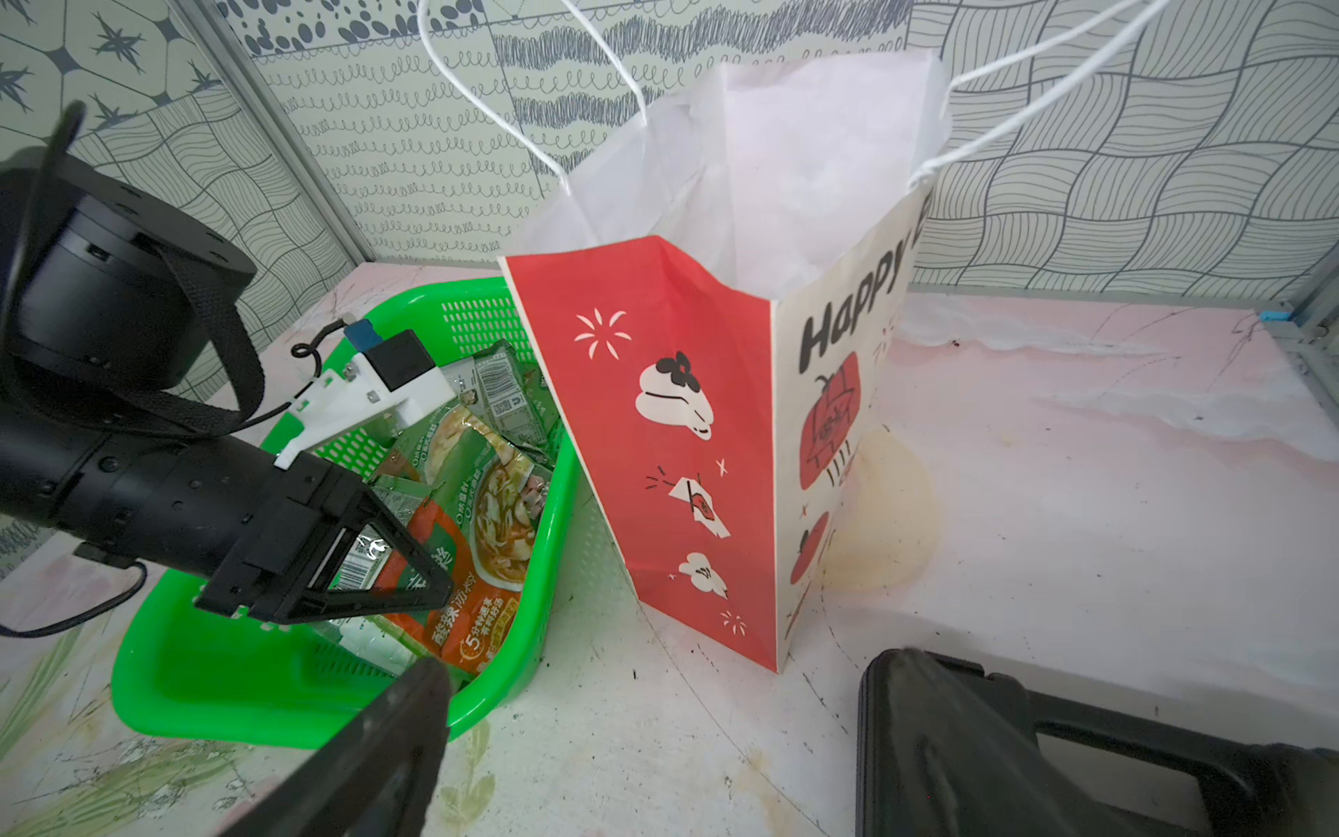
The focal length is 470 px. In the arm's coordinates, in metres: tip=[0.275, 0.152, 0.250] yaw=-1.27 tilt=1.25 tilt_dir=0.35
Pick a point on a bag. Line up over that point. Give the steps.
Bag: at (652, 434)
Spot straight below the gripper: (725, 827)
Gap right in the image ≈ -0.015 m
Gap up in the image ≈ 0.111 m
Image right, in the arm's axes = (cos(yaw), sin(yaw)) = (cos(-1.27), sin(-1.27)) = (0.296, -0.955)
Image up, in the arm's axes = (-sin(yaw), cos(yaw)) = (0.955, 0.296)
Move = gap right · image right + gap up · image up = -0.015 · (0.296, -0.955) + 0.111 · (0.955, 0.296) = (0.102, 0.047) m
Goal = tip + move = (0.275, 0.152) + (0.102, 0.047) = (0.377, 0.199) m
Distance to move = √(0.102² + 0.047²) = 0.112 m
Lined up already (within 0.02 m)? 0.112 ≥ 0.02, so no
